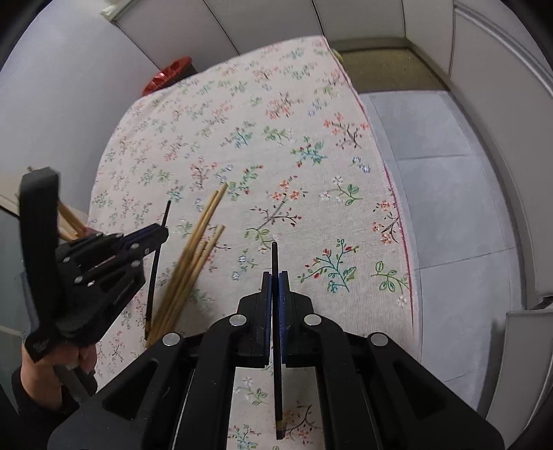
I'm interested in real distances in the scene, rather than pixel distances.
If I drew a straight line from pixel x=250, y=190 to pixel x=254, y=234, how long would it be? Tell me briefly. -> They're about 0.055 m apart.
How far is pixel x=250, y=190 from where the picture was taken? Tell me briefly. -> Its depth is about 0.237 m.
Find the distance between pixel x=440, y=129 and the camera. Tell me briefly. -> Its depth is about 0.464 m.
Roughly how far is pixel x=187, y=266 from pixel x=440, y=129 in the actual scene? Tell me briefly. -> Somewhere around 0.742 m.
which is nearer, pixel x=254, y=234 or pixel x=338, y=65
Tell me briefly. -> Should be pixel x=254, y=234.
